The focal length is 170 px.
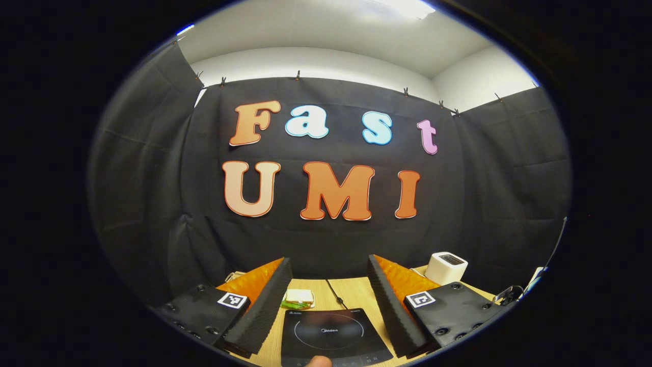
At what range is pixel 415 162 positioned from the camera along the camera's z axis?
0.860m

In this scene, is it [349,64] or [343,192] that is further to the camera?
[349,64]

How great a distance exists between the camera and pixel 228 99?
2.522ft

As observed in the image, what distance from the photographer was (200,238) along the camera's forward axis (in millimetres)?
632

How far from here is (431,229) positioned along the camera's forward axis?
87.9 centimetres

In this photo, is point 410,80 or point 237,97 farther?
point 410,80

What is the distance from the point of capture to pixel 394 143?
33.41 inches

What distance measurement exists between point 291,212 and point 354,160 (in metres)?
0.427

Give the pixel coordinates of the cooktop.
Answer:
[331, 334]

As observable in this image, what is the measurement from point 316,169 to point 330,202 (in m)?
0.192

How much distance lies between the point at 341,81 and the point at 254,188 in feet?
3.054

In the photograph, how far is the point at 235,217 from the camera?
0.726 metres

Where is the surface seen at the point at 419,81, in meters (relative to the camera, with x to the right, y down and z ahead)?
(1.349, -1.675, 1.589)

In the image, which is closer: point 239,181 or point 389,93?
point 239,181

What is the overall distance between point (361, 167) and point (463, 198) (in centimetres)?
92.1

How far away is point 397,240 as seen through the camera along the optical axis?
0.820m

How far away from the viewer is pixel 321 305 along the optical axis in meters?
0.482

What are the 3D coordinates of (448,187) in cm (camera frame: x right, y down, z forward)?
(84.9, 2.2, 89.8)
